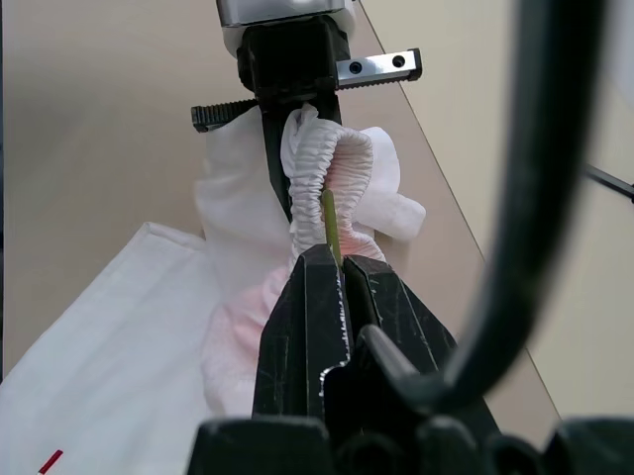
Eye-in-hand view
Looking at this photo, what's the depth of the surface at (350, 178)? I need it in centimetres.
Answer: about 15 cm
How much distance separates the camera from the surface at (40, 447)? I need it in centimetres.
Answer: about 23 cm
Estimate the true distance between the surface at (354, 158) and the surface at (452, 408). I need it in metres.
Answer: about 0.10 m
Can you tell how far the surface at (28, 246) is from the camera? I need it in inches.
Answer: about 11 in
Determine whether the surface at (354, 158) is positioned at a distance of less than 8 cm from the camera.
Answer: nope
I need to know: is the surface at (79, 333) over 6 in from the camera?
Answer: yep
